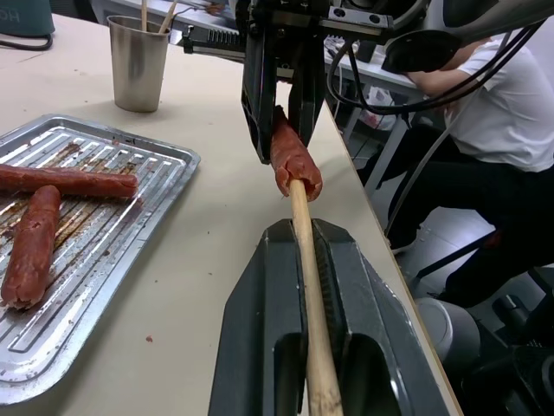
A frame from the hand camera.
true width of the cup at pixel (137, 62):
5 cm
the cup at pixel (137, 62) tip-to-tip length:
10 cm
